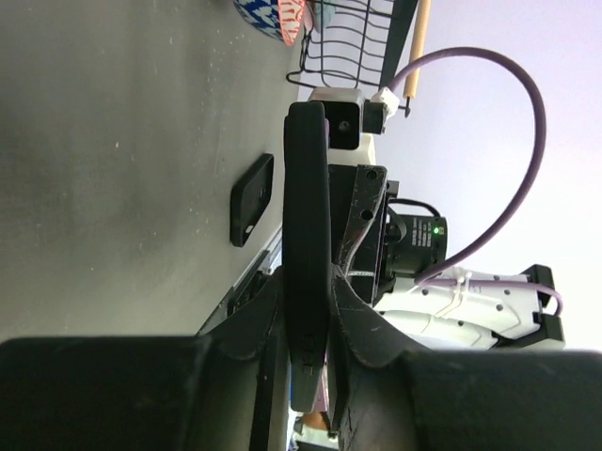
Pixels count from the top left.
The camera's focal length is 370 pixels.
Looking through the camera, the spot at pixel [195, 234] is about 312 mm away.
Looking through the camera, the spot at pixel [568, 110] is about 680 mm away.
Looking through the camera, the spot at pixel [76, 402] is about 31 mm away.
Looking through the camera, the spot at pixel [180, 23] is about 225 mm away.
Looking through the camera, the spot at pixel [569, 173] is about 707 mm away.
